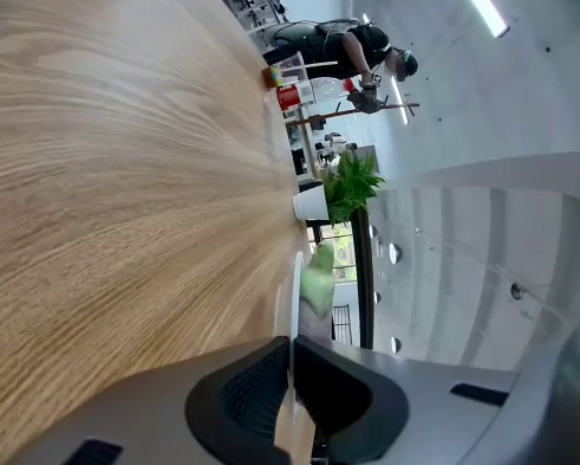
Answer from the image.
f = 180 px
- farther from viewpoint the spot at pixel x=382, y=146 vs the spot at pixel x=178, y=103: spot at pixel x=382, y=146
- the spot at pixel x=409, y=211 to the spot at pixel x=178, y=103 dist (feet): 20
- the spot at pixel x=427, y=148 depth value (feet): 12
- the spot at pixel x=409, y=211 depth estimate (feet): 16
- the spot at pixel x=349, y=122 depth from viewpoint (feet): 14
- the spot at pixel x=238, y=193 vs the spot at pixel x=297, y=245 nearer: spot at pixel x=238, y=193
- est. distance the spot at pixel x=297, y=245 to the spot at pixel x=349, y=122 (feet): 17
